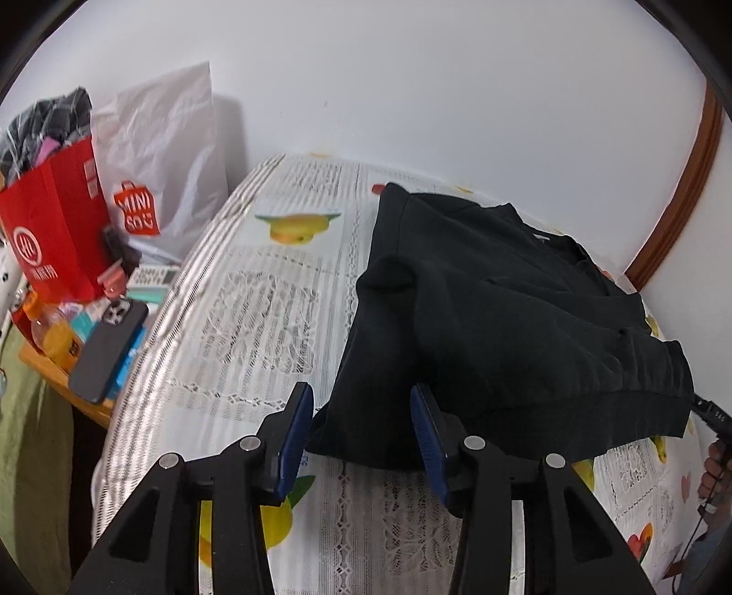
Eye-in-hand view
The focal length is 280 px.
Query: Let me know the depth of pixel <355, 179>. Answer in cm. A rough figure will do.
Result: 36 centimetres.
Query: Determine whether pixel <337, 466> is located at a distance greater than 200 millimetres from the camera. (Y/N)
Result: N.
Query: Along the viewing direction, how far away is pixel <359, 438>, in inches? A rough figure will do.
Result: 5 inches.
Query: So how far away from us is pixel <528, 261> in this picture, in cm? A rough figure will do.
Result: 30 centimetres.
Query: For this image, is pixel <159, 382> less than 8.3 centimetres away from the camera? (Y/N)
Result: N.
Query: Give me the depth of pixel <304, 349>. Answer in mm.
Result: 177 millimetres.
